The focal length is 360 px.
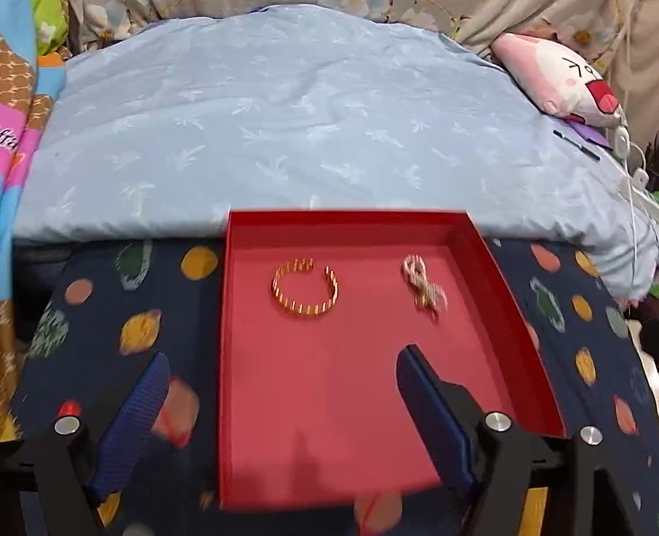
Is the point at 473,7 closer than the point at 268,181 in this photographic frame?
No

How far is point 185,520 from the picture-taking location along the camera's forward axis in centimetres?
17.9

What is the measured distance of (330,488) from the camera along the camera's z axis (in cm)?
21.2

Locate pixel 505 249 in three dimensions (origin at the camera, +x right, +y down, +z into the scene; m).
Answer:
(0.211, -0.020, 0.391)

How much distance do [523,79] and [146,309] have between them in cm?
104.7

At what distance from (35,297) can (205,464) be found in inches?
10.26

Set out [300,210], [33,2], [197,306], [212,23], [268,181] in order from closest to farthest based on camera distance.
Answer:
1. [197,306]
2. [300,210]
3. [268,181]
4. [33,2]
5. [212,23]

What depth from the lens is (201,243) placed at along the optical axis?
1.110ft

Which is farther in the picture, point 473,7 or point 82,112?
point 473,7

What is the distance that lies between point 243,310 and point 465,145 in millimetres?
417

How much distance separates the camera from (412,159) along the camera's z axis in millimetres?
436

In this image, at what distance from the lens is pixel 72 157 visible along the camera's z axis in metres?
0.34

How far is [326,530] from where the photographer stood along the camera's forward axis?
0.627 ft

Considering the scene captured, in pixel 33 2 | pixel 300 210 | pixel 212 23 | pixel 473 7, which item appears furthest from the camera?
pixel 473 7

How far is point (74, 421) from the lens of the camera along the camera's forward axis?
6.2cm

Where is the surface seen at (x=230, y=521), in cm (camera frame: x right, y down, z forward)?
(-5.8, 16.7, 18.5)

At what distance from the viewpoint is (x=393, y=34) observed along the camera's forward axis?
83.9cm

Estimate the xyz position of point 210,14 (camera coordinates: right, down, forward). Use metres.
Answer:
(-0.312, -0.715, 0.782)

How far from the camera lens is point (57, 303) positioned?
0.27 m

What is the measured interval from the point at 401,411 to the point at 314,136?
336 millimetres

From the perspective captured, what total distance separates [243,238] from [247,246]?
0.01m

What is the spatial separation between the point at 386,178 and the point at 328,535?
1.152 ft

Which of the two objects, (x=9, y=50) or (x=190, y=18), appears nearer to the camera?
(x=9, y=50)
